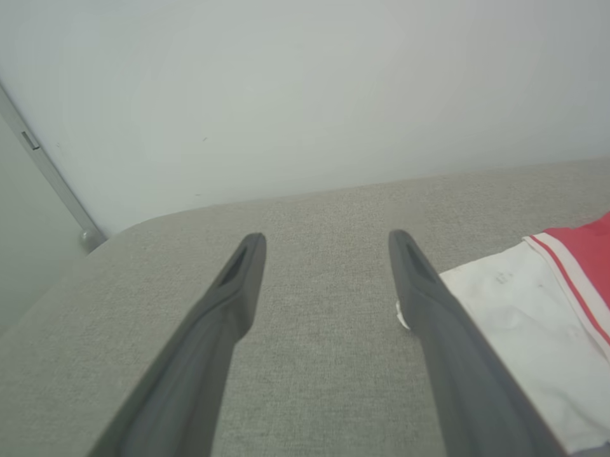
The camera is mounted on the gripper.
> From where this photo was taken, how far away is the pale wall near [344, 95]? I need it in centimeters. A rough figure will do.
50 cm
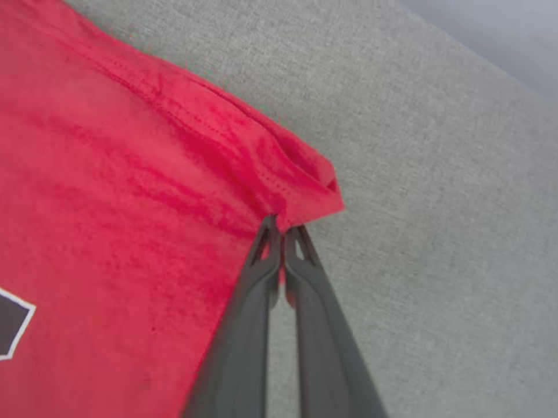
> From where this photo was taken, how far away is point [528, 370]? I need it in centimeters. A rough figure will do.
18 cm
